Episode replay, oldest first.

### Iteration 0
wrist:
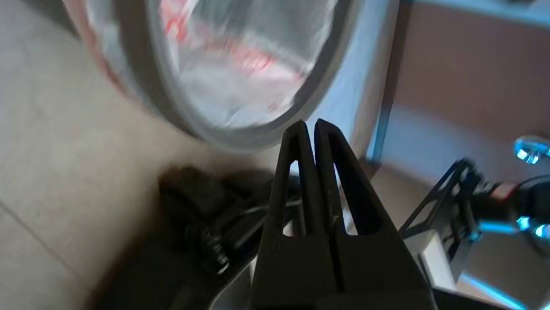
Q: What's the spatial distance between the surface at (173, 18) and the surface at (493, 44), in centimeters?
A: 106.1 centimetres.
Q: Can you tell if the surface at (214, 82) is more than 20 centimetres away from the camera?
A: Yes.
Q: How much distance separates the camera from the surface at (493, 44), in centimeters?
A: 97.7 centimetres.

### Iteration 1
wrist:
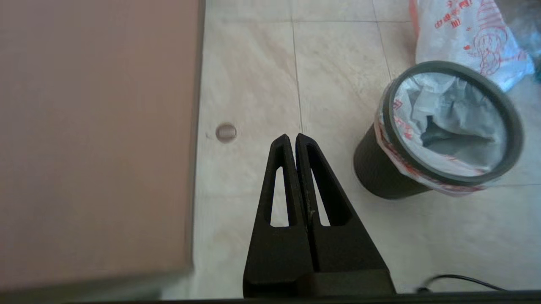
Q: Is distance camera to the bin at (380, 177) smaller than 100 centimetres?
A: Yes.
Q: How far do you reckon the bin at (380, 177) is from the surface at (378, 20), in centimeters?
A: 66.0 centimetres.
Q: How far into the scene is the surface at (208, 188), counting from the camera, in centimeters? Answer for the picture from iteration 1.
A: 71.9 centimetres.
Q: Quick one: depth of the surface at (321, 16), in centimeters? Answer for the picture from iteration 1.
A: 97.2 centimetres.
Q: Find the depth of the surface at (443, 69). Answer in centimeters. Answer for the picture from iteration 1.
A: 54.6 centimetres.
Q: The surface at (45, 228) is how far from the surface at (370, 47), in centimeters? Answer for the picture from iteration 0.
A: 97.6 centimetres.
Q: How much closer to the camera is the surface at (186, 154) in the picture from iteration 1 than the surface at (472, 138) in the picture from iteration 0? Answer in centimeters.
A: 50.8 centimetres.
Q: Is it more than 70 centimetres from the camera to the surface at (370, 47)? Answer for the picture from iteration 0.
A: Yes.
